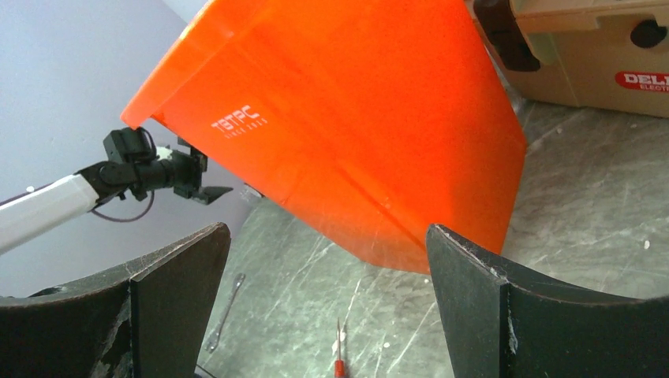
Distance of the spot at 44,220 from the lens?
477 mm.
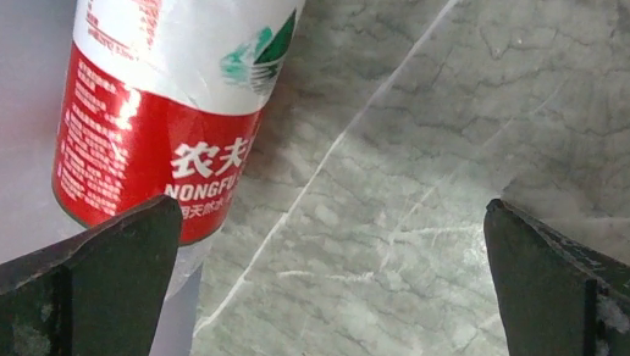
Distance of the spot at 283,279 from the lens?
215 mm.
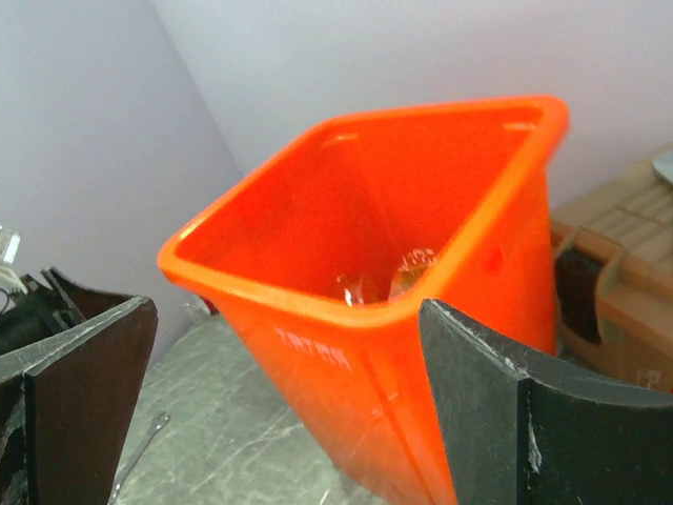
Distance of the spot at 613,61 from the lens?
571 mm.
